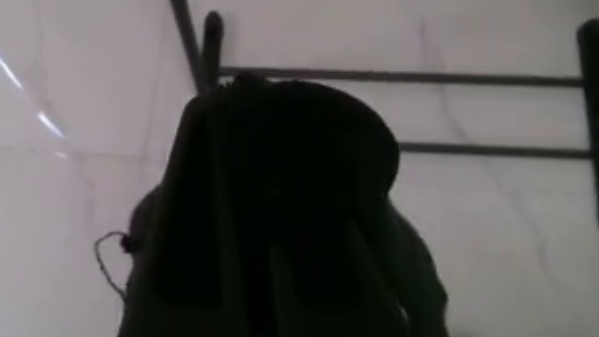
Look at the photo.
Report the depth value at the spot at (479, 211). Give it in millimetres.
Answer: about 1253 mm
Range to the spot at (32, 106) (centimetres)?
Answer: about 126.5 cm
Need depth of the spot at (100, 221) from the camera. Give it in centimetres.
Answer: about 120.3 cm
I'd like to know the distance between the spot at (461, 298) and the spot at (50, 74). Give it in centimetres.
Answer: about 89.8 cm
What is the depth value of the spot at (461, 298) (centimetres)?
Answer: about 119.6 cm
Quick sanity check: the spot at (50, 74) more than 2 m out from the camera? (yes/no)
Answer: no
